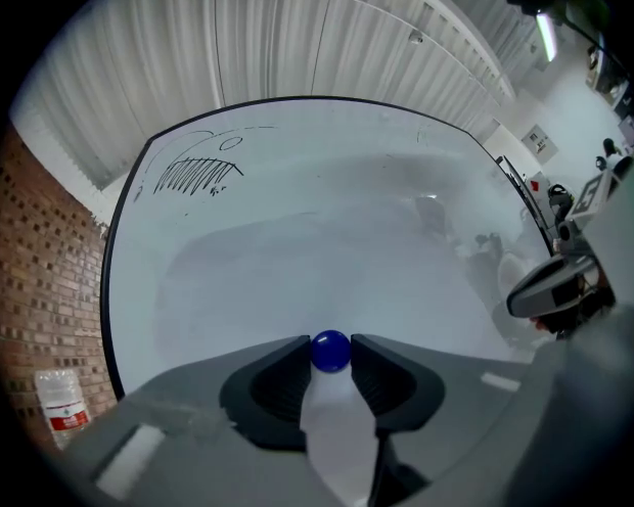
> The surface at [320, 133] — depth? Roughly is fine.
Roughly 190 millimeters.
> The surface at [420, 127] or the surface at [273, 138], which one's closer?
The surface at [273, 138].
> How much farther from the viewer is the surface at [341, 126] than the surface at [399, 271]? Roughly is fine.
Roughly 68 millimeters.
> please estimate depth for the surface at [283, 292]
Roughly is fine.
Roughly 121 millimeters.
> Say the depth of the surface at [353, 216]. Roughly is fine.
Roughly 157 millimeters.
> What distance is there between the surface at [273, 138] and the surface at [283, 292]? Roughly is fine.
Roughly 198 millimeters.
